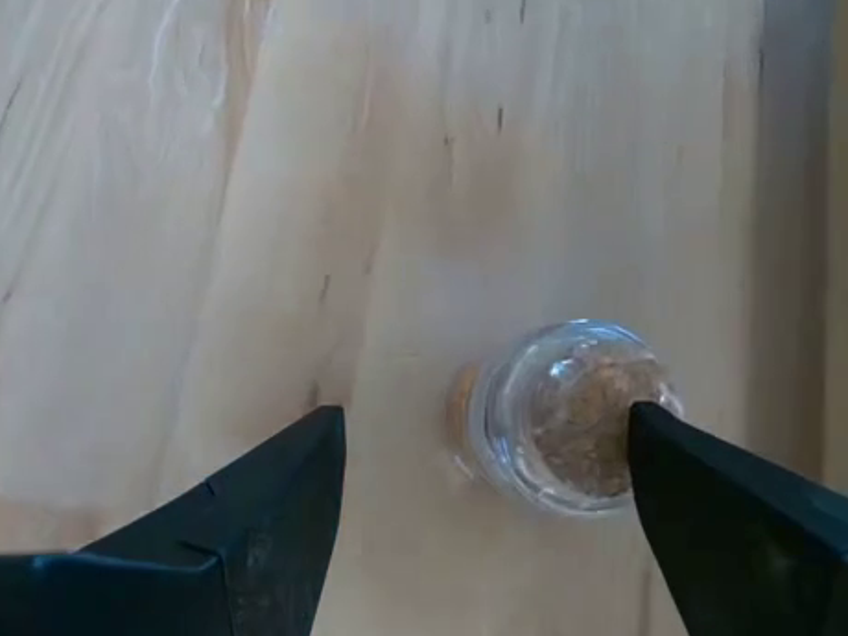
Looking at this frame, how far are the fingertips from the spice jar at pixel x=541, y=400 in inches? Approx. 0.5 in
